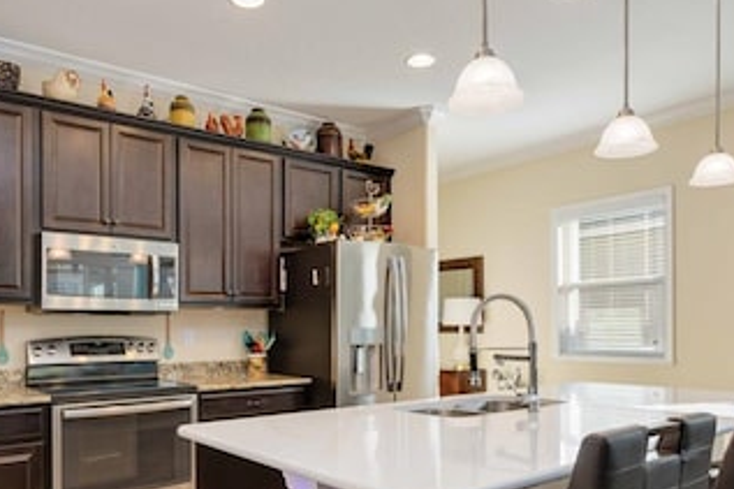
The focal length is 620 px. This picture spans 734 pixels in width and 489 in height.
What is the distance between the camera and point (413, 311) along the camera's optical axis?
417cm

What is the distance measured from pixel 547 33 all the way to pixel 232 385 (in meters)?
2.59

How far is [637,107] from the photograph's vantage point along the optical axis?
15.5ft

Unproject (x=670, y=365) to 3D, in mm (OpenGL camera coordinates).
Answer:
(2221, -908, -4621)

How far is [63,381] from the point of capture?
132 inches

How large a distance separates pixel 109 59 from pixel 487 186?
359cm

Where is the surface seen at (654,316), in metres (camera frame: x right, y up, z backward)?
(2.16, -0.57, -4.79)

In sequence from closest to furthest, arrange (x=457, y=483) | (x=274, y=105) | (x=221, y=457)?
(x=457, y=483)
(x=221, y=457)
(x=274, y=105)

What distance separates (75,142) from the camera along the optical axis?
11.1 feet

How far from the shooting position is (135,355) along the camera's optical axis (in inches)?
145

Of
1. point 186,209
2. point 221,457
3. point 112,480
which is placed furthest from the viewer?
point 186,209

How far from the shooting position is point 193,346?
4010 mm

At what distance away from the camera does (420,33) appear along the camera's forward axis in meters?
3.48

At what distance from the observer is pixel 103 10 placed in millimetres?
3156

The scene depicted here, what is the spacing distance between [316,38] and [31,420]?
2.43 meters

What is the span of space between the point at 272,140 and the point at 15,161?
5.78 ft

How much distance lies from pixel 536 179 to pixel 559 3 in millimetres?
2556

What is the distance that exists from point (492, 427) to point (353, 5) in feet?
7.18

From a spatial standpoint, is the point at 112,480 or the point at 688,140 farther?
the point at 688,140

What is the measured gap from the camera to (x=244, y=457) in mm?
1549

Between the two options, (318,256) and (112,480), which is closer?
(112,480)

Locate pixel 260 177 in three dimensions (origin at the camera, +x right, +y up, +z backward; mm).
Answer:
(-705, 415, -4135)

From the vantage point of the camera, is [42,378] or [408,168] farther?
[408,168]
